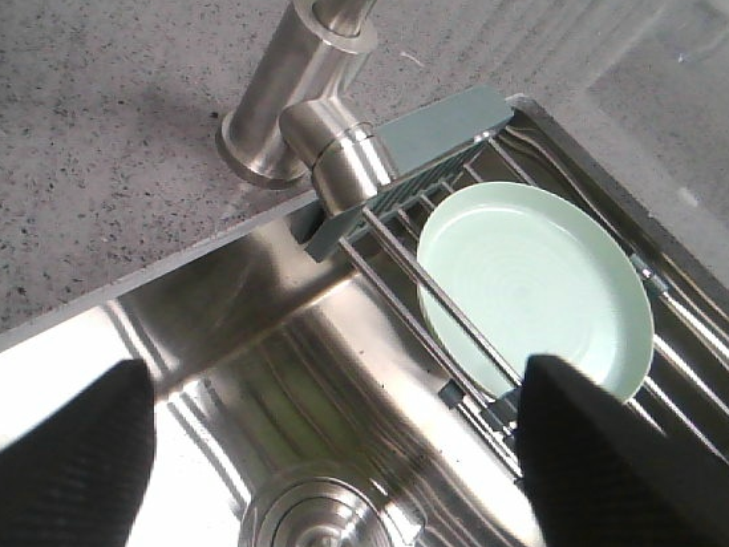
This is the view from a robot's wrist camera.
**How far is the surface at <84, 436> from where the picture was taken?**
roughly 8.7 cm

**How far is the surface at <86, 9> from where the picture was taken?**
roughly 35.4 cm

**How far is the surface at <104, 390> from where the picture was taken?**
roughly 9.9 cm

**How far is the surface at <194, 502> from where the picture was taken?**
roughly 44.4 cm

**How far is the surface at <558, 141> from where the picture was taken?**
roughly 56.1 cm

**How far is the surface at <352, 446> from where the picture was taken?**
roughly 51.9 cm

